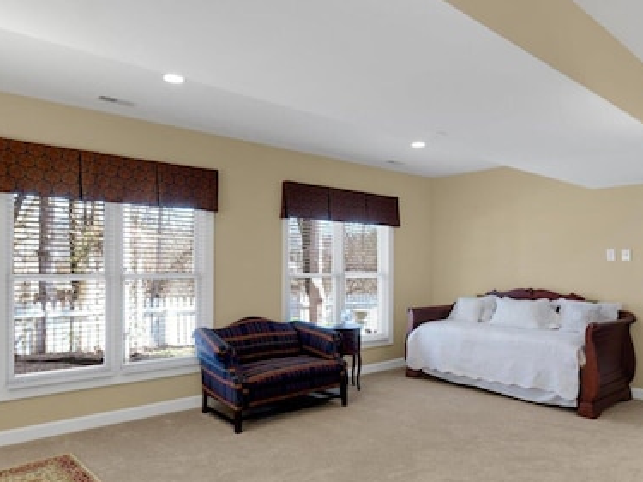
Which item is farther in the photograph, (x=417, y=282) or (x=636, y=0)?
(x=417, y=282)

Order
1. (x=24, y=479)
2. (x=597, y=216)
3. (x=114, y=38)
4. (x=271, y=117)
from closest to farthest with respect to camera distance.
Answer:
(x=114, y=38)
(x=24, y=479)
(x=271, y=117)
(x=597, y=216)

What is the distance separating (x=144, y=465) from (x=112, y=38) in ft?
8.20

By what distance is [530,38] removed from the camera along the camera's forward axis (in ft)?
6.85

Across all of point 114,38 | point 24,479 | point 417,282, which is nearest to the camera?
point 114,38

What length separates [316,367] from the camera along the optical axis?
168 inches

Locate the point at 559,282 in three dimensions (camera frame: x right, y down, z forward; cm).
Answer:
(267, 47, 552)

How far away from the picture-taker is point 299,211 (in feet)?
17.1

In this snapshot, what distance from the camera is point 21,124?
12.3 feet

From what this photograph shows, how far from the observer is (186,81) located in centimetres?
338

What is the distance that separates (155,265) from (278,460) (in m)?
2.03

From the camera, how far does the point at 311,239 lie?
5538 mm

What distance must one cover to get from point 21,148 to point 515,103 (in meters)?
3.29

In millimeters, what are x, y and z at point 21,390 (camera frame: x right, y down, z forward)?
(-2148, 1078, 3646)

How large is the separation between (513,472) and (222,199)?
10.7 ft

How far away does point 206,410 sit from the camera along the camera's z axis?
4.33 meters

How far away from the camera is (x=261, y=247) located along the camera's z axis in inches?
197

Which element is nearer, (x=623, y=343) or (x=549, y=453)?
(x=549, y=453)

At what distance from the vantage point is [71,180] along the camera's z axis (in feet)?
12.7

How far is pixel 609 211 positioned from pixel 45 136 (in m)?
5.20

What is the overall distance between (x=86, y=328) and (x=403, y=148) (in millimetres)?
3333

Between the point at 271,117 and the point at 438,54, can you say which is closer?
the point at 438,54

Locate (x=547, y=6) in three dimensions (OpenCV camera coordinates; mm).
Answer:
(981, -1009, 2207)
